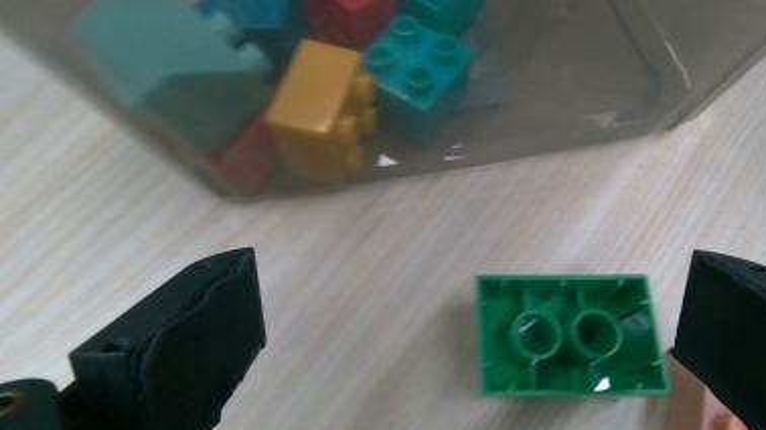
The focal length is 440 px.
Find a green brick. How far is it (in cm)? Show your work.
Location: (568, 335)
Opposite edges: (479, 335), (657, 335)
Size in the image = 657 - 479 = 178 px
Physical size ≈ 4.7 cm
Distance from the camera = focal length · physical size / size in the image = 440 · 4.7 / 178 = 11.6 cm
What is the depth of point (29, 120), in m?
0.170
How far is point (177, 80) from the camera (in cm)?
9.5
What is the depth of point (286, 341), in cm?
13.8
